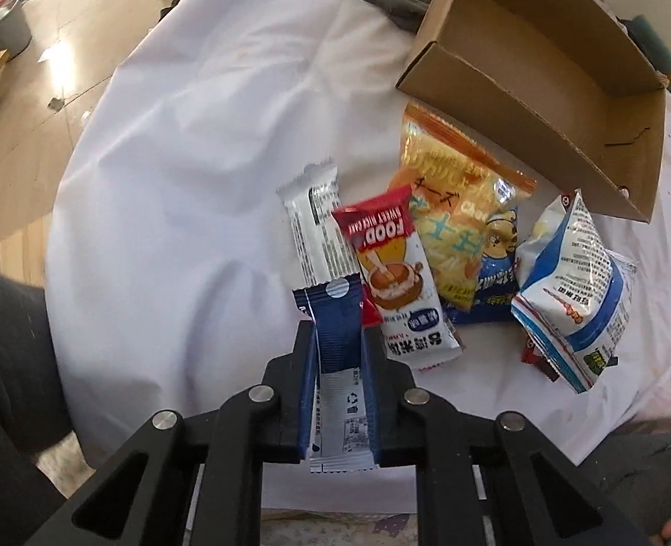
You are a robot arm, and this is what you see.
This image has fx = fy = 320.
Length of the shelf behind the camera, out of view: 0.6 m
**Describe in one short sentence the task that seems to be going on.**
A gripper seems to be picking up packaged snacks, perhaps to put them in a box.

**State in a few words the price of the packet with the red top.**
Can't tell from the photo.

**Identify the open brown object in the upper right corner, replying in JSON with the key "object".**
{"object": "cardboard box"}

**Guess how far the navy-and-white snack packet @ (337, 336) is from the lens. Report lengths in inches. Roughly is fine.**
5 inches.

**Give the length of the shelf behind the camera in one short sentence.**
The shelf behind the camera is 0.6 m long.

